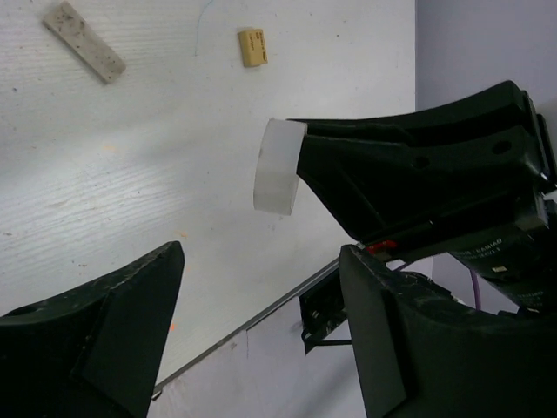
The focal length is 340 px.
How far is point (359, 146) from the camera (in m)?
0.18
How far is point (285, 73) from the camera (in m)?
0.38
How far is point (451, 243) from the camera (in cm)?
17.7
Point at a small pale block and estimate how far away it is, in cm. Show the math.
Location: (64, 22)
Edges: (75, 52), (95, 33)
Apparent span = sqrt((95 - 75)**2 + (52 - 33)**2) = 28 px
Real span ~ 2.0 cm
Distance from the camera = focal length * real span / apparent span = 340 * 2.0 / 28 = 24.3 cm
